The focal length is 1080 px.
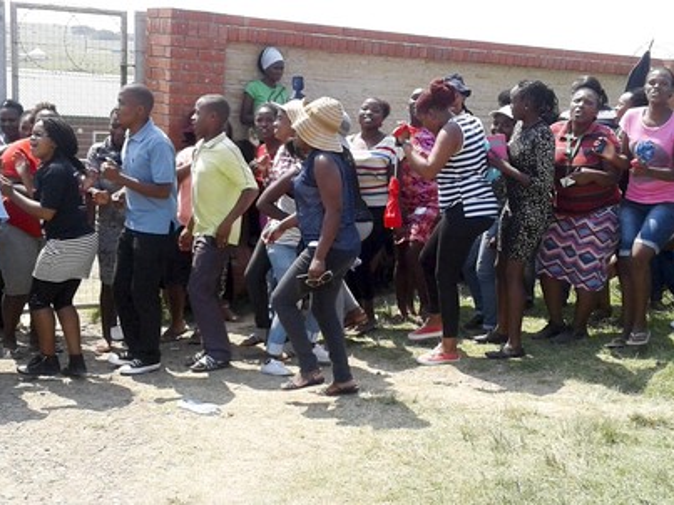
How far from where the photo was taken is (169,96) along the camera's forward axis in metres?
9.10

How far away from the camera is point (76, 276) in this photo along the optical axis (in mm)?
6913

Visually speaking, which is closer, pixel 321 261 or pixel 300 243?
pixel 321 261

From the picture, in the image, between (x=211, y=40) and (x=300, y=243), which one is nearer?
(x=300, y=243)

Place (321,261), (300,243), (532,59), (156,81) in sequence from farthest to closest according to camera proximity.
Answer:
(532,59) > (156,81) > (300,243) > (321,261)

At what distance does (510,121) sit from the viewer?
319 inches

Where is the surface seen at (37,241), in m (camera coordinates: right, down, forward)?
(-2.00, -0.07, 7.22)

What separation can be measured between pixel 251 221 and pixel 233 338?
3.17 ft

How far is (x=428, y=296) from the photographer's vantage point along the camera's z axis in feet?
26.4

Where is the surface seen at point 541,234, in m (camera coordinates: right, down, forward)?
(1.38, -0.12, 7.32)

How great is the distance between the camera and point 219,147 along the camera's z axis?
23.0 ft

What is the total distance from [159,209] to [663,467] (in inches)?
139

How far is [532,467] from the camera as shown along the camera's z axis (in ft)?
16.8

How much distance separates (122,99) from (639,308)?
3.79m

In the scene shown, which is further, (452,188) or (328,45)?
(328,45)

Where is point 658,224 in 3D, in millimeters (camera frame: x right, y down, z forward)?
(2204, -189, 7410)

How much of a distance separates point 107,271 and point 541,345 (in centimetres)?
316

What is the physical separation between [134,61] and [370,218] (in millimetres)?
3197

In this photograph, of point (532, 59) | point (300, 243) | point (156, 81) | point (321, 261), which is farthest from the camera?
point (532, 59)

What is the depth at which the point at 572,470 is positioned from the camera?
5023 millimetres

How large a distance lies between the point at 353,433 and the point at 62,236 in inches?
92.0

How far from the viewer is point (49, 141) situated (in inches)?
264

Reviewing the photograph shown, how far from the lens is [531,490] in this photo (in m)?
4.74
